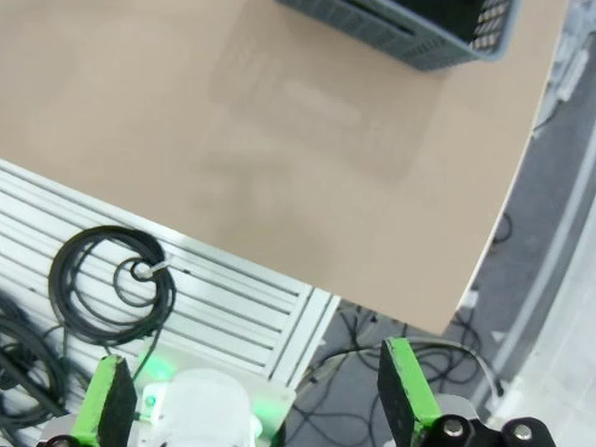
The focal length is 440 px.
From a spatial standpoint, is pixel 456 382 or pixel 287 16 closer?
pixel 287 16

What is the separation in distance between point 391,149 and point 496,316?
1.328m

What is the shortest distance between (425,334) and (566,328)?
1.786 feet

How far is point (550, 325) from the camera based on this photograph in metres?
1.458

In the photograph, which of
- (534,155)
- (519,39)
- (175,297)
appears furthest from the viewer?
(534,155)

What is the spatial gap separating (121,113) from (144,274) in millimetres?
240

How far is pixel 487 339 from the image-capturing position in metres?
1.548

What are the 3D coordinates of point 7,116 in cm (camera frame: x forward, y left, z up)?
(39.6, 31.1, 12.0)

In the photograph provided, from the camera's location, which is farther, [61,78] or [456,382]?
[456,382]

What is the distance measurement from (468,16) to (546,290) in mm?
1476

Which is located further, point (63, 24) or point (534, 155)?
point (534, 155)

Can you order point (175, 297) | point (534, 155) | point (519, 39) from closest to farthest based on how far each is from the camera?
point (519, 39) → point (175, 297) → point (534, 155)

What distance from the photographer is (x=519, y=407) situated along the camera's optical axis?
1.407 metres

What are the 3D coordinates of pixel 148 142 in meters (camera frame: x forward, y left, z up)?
(0.426, 0.151, 0.083)

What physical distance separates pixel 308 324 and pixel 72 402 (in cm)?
38.7

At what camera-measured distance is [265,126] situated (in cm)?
44.2

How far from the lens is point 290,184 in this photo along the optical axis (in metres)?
0.454

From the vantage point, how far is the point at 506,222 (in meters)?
1.504

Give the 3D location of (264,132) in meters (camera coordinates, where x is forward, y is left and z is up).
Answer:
(0.443, 0.033, 0.093)

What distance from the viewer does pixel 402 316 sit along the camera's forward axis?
496 mm

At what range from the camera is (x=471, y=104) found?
1.552 feet

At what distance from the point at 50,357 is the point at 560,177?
1.733m

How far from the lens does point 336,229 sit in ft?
1.538
